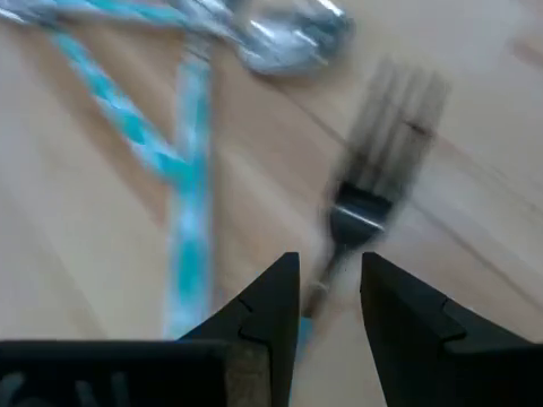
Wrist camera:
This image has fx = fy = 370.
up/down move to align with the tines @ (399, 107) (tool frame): Up by 0.040 m
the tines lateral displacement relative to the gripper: Right by 0.031 m
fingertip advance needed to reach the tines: 0.058 m
